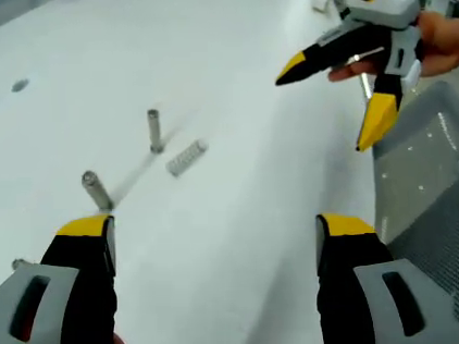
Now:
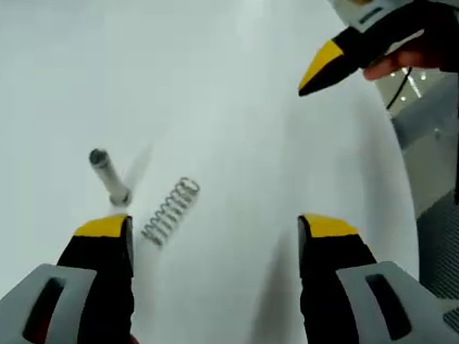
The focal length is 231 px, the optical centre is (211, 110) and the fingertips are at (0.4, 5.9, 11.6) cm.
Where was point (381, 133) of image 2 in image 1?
[352, 137]
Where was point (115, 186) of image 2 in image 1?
[157, 139]
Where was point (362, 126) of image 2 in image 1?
[336, 130]
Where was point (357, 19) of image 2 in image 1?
[322, 38]
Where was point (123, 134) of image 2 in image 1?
[164, 113]
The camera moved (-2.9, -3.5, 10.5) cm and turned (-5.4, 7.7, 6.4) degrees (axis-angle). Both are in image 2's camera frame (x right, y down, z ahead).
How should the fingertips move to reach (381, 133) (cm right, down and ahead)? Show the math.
Match in image 1: (352, 137)
Lens distortion: too large to triangulate
Depth by eye ≈ 22.6 cm
Right of the camera ≈ 20.7 cm
Down from the camera ≈ 2.8 cm
From the fingertips = (right, down, depth) - fingertips = (20.7, 2.8, 22.6) - (0.4, 5.9, 11.6) = (20.3, -3.1, 11.0) cm
Is that point where the fingertips would close? no
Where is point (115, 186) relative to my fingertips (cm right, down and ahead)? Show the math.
Match in image 1: (157, 139)
Lens distortion: too large to triangulate
Depth by eye ≈ 12.7 cm
Right of the camera ≈ -5.8 cm
Down from the camera ≈ 4.7 cm
From the fingertips = (right, down, depth) - fingertips = (-5.8, 4.7, 12.7) - (0.4, 5.9, 11.6) = (-6.2, -1.2, 1.1) cm
Is that point where the fingertips would close? no
